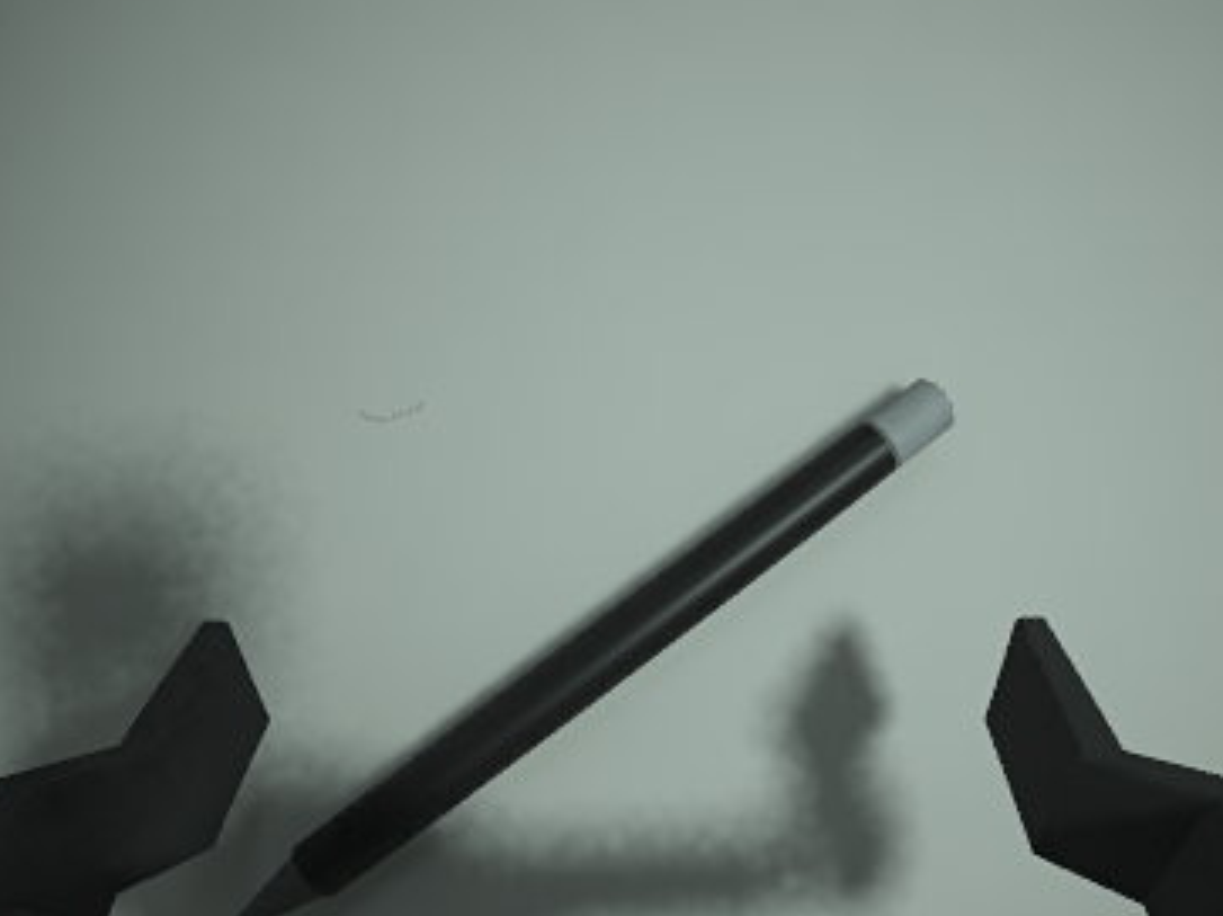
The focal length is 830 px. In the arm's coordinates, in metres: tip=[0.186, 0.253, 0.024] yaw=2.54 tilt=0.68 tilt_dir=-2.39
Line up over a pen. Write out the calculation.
Pen: at (603, 657)
Spot straight below the gripper: (604, 675)
Gap right in the picture ≈ 0.000 m
Gap up in the picture ≈ 0.004 m
Picture right, in the arm's axes = (cos(yaw), sin(yaw)) = (cos(2.54), sin(2.54)) = (-0.824, 0.566)
Picture up, in the arm's axes = (-sin(yaw), cos(yaw)) = (-0.566, -0.824)
Move = gap right × picture right + gap up × picture up = 0.000 × (-0.824, 0.566) + 0.004 × (-0.566, -0.824) = (-0.002, -0.003) m
Goal = tip + move = (0.186, 0.253) + (-0.002, -0.003) = (0.184, 0.250) m
Length of the move = √((-0.002)² + (-0.003)²) = 0.004 m
Lined up before moving (within 0.02 m)? 0.004 < 0.02, so yes
